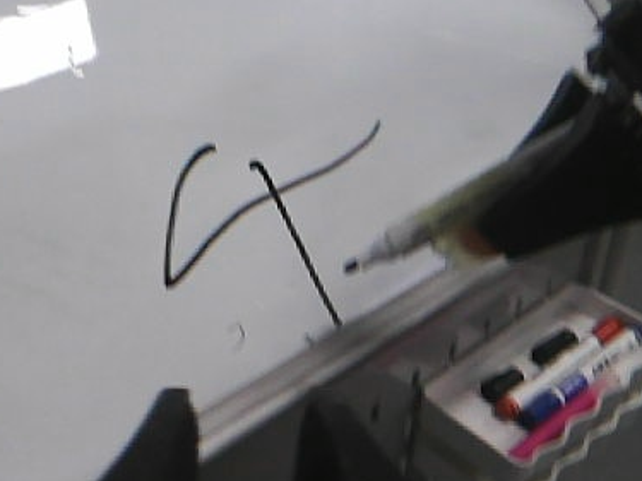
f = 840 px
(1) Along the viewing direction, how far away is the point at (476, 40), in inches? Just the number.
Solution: 21
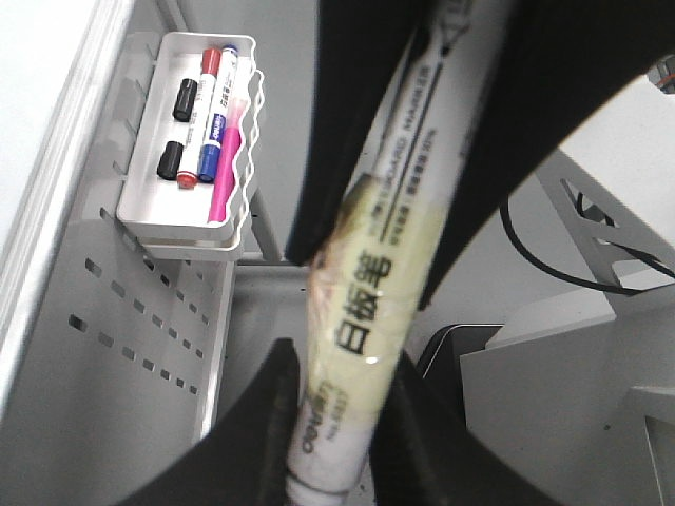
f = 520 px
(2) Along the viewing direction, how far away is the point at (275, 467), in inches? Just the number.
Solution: 3
